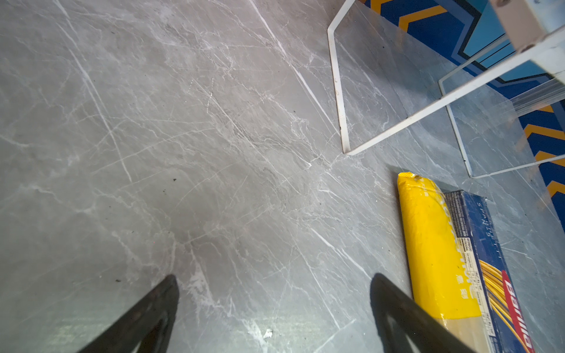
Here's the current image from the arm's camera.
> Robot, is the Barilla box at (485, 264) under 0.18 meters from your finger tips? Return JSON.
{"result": false}
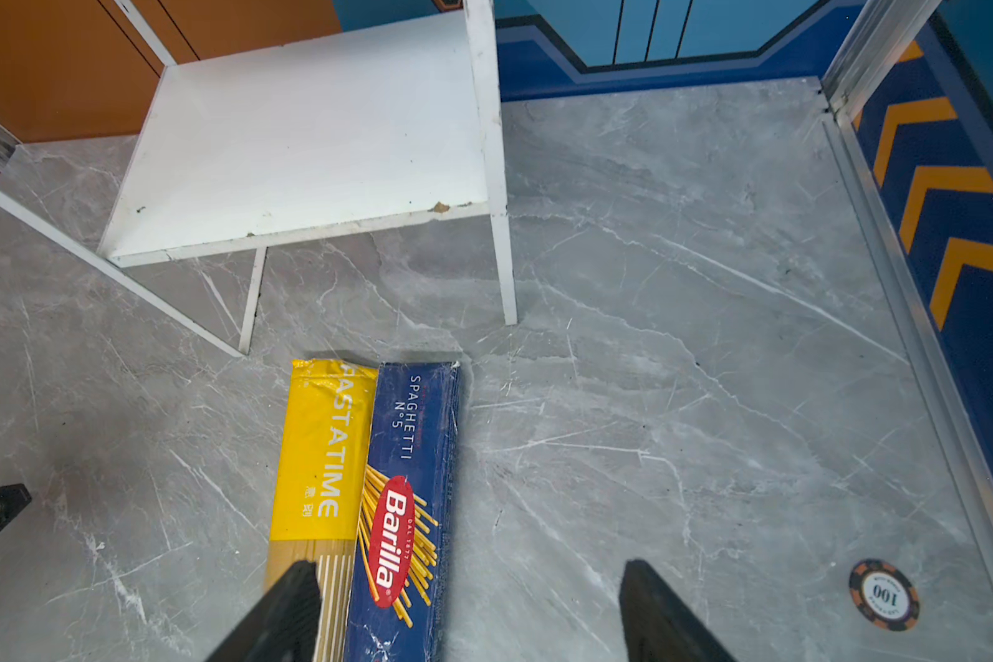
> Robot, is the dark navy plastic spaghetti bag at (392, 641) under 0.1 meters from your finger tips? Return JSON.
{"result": false}
